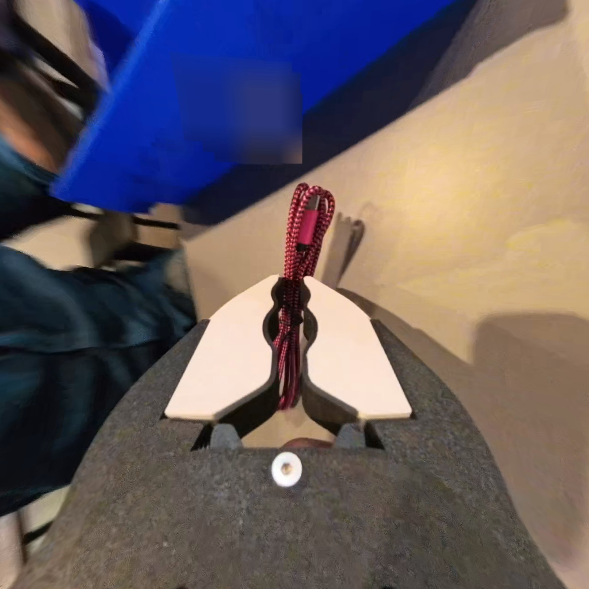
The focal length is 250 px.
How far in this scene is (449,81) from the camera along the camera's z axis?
4.95 inches

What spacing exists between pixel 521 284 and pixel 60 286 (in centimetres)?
56.3

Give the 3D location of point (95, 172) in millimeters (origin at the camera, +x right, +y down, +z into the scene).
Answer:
(-134, -82, 167)

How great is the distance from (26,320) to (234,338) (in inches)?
18.00

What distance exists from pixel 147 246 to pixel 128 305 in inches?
6.92

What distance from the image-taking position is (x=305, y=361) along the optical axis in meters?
0.077

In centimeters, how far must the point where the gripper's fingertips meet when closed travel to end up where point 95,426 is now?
44.0

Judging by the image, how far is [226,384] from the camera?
7.1 cm

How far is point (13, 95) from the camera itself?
29.4 cm

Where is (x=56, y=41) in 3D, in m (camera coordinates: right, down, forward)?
(-1.973, -2.103, 2.052)

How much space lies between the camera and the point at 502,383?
0.412 ft

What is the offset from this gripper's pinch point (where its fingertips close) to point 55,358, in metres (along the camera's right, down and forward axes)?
(-0.349, 0.102, 0.219)

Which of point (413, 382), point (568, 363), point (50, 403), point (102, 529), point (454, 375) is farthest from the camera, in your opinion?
point (50, 403)

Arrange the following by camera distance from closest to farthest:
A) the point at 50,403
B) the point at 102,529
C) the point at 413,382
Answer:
1. the point at 102,529
2. the point at 413,382
3. the point at 50,403

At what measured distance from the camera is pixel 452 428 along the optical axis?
0.060 m

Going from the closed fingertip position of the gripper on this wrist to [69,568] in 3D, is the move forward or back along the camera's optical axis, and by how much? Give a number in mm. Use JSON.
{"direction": "back", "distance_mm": 106}

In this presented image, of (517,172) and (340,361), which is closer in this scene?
(340,361)

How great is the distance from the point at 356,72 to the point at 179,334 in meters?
0.467

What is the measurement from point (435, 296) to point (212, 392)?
0.417 feet

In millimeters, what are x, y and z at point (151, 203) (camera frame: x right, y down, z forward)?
(-135, -86, 233)

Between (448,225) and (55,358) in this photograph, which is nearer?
(448,225)

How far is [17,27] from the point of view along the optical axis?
259mm

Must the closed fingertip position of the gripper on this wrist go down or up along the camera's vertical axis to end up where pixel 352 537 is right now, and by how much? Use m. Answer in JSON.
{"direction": "down", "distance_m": 0.049}

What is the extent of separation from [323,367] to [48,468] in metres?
0.494

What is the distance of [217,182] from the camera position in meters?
0.230

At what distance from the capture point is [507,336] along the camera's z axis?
0.123 meters
